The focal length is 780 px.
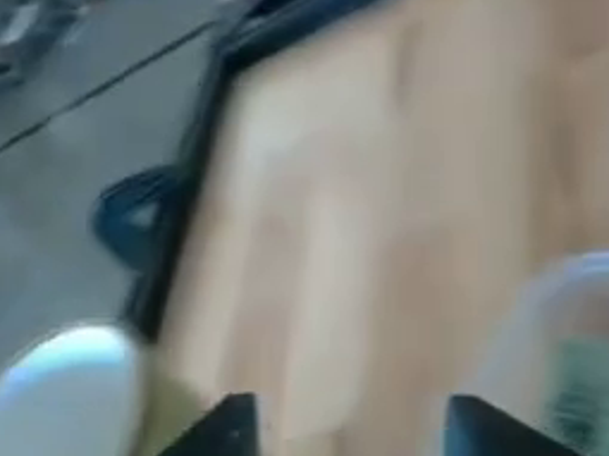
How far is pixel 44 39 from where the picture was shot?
403.3 cm

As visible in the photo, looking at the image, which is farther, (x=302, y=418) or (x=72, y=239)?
(x=72, y=239)

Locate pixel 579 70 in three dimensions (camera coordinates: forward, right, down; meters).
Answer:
(0.372, 0.128, -0.073)

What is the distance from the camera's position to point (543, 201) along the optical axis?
332mm

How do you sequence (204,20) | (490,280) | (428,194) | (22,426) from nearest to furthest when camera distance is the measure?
(22,426) → (490,280) → (428,194) → (204,20)

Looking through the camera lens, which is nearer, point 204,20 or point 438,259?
point 438,259

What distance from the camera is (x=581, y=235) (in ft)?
1.013

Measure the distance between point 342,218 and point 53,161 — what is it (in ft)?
9.552

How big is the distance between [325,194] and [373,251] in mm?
64

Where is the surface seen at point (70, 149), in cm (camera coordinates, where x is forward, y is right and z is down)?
(310.5, -93.8, -31.2)

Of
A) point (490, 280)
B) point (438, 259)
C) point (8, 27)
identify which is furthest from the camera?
point (8, 27)

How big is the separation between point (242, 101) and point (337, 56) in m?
0.080

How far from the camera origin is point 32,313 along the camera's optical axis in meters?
2.411

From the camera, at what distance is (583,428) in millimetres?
231

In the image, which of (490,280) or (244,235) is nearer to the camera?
(490,280)

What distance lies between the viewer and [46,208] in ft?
9.414

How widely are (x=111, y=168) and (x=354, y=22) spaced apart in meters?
2.359

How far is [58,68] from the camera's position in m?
3.848

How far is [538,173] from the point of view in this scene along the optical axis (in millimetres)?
345

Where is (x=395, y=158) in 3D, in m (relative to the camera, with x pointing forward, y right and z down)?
(0.411, 0.047, -0.036)

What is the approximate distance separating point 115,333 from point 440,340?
0.140m

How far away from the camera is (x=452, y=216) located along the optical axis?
0.358 m
